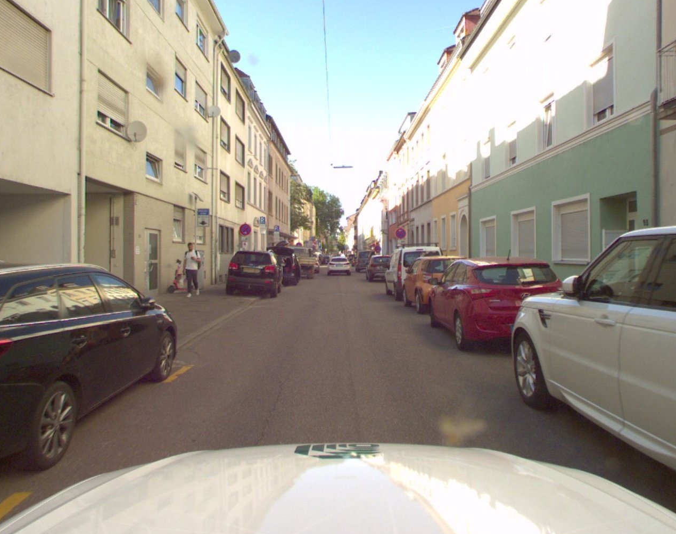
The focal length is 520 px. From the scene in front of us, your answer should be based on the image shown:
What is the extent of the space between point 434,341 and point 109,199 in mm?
11008

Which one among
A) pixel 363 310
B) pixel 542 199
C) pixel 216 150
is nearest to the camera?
pixel 363 310

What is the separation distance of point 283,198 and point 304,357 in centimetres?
4969

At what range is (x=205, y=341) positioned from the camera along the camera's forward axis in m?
9.35

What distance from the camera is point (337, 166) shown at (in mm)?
35643

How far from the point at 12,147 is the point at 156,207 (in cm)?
788

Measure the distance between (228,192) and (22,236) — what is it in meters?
17.5

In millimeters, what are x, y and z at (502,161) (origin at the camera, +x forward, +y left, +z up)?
(18682, -5938, 3787)

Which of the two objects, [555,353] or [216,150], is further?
[216,150]

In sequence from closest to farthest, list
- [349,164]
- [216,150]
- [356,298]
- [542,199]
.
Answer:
[542,199]
[356,298]
[216,150]
[349,164]

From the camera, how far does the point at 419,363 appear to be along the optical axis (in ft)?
23.6

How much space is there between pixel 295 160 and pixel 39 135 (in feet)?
191

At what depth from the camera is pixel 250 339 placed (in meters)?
9.41

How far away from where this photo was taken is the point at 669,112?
8138 mm

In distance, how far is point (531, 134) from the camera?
15.9m

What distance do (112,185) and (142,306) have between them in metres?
9.18

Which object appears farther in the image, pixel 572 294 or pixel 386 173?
pixel 386 173

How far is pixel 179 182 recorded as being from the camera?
19407mm

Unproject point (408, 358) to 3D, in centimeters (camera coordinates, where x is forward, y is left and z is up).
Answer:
(757, -102, -129)

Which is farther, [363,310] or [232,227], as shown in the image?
[232,227]

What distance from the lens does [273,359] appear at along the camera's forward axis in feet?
24.6

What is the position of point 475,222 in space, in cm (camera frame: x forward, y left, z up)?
(2245, -592, 193)

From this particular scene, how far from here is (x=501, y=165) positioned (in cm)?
1877
